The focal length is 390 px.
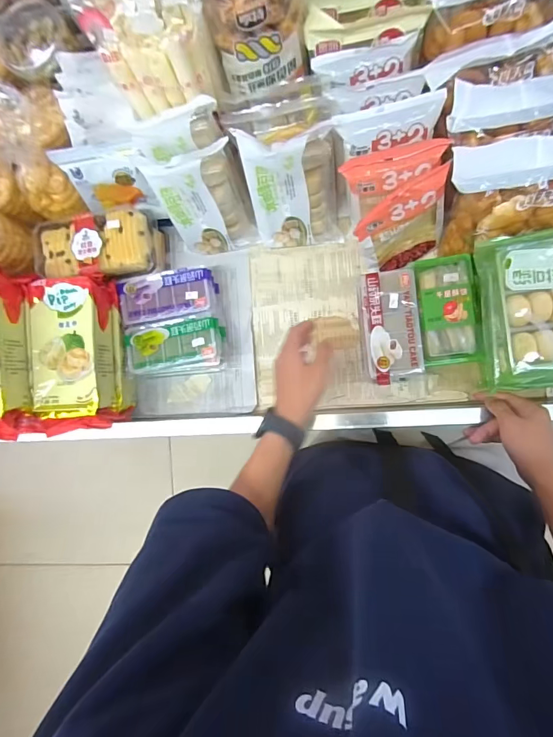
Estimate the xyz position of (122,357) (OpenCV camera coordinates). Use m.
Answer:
(-0.260, -0.019, 0.664)

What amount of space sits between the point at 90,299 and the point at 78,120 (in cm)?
27.8

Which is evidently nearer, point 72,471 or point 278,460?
point 278,460

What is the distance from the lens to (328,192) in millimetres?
597

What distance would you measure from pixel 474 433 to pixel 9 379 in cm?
67.0

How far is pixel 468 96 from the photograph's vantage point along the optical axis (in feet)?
1.528

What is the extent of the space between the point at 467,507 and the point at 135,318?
1.824 feet

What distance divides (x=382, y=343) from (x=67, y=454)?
1692mm

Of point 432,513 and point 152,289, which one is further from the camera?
point 152,289

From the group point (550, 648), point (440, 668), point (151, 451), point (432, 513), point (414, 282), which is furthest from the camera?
point (151, 451)

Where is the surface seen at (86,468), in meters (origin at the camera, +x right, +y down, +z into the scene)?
(-0.888, 0.466, 1.840)

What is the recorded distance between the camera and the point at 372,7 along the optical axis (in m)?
0.524

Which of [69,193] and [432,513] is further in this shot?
[69,193]

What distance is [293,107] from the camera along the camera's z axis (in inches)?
21.50

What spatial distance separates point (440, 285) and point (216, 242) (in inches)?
14.56

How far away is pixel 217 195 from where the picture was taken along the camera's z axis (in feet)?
1.946

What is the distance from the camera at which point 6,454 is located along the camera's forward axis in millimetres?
1625

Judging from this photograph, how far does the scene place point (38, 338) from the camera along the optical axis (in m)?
0.611

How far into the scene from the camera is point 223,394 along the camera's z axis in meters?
0.696

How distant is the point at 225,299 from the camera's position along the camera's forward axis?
698 mm

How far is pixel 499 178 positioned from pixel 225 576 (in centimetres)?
52.0

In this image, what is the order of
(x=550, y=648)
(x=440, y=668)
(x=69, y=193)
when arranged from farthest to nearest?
(x=69, y=193), (x=550, y=648), (x=440, y=668)

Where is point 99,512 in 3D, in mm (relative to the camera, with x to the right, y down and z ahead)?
(-835, 682, 1864)
